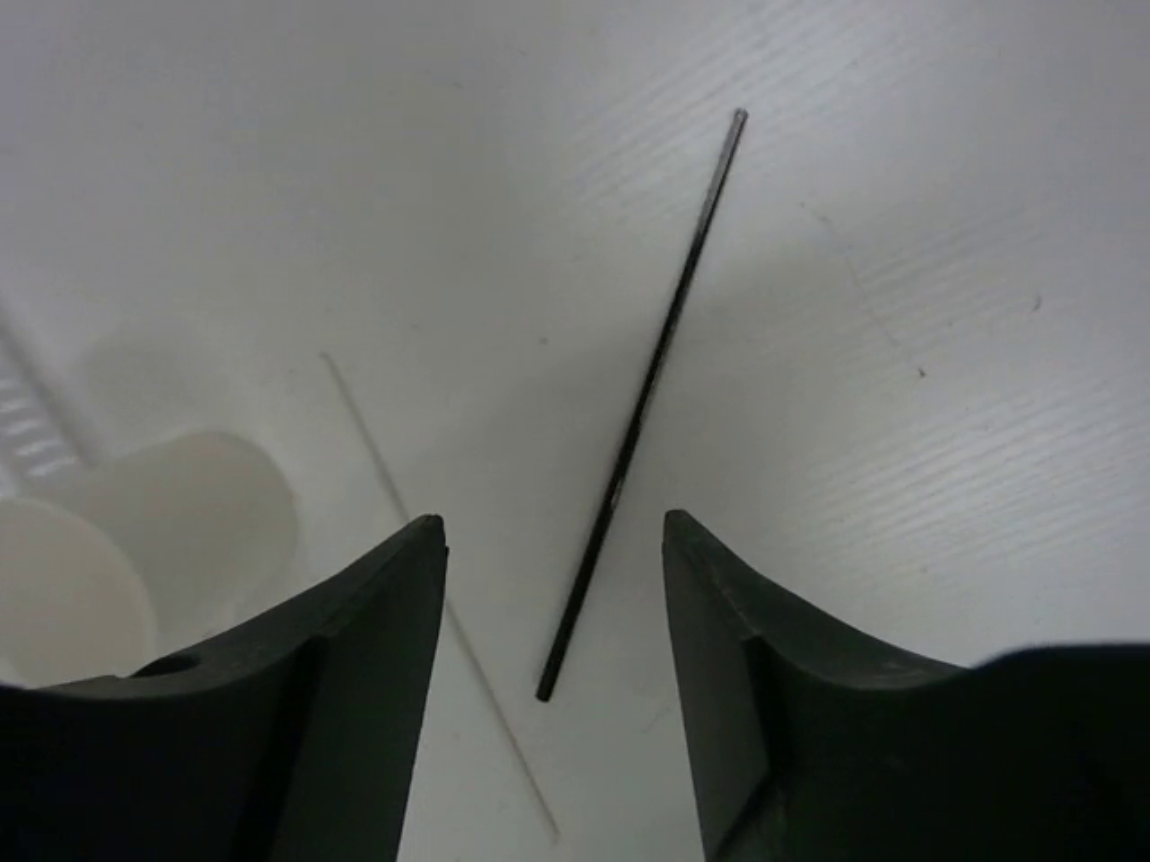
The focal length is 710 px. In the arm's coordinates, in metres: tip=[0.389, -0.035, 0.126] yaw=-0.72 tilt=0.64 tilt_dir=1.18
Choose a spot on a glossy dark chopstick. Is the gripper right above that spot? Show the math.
Glossy dark chopstick: at (629, 444)
Spot straight below the gripper: (633, 414)
Gap right in the picture ≈ -0.001 m
Gap up in the picture ≈ -0.011 m
Picture right, in the arm's axes = (cos(yaw), sin(yaw)) = (cos(-0.72), sin(-0.72)) = (0.752, -0.659)
Picture up, in the arm's axes = (-sin(yaw), cos(yaw)) = (0.659, 0.752)
Move = gap right × picture right + gap up × picture up = -0.001 × (0.752, -0.659) + (-0.011) × (0.659, 0.752) = (-0.008, -0.008) m
New position = tip + move = (0.389, -0.035) + (-0.008, -0.008) = (0.381, -0.043) m
Length of the move = √((-0.008)² + (-0.008)²) = 0.011 m
Lined up (within 0.02 m)? 0.011 < 0.02, so yes
